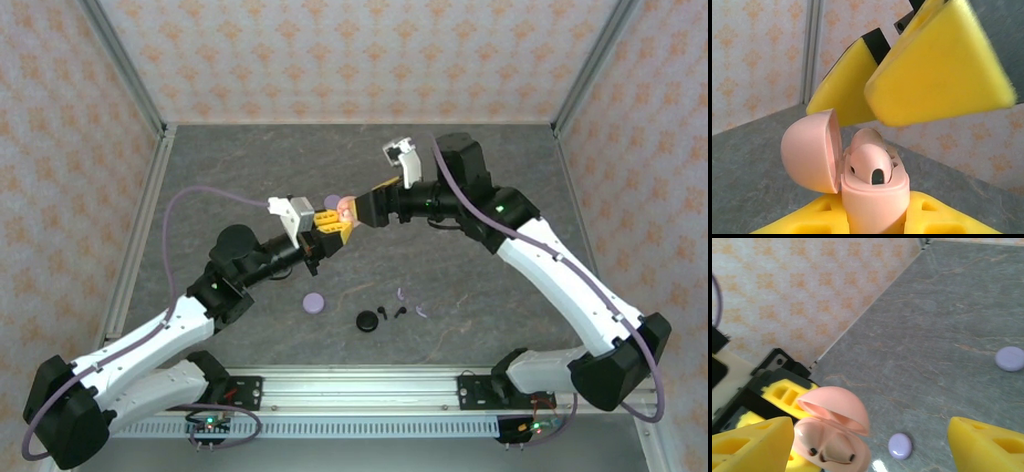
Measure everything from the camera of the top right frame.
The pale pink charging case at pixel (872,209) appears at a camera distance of 2.9 inches.
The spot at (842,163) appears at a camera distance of 3.5 inches.
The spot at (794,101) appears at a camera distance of 36.0 inches.
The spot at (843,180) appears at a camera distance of 3.1 inches.
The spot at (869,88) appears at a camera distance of 3.2 inches.
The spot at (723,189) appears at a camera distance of 20.0 inches.
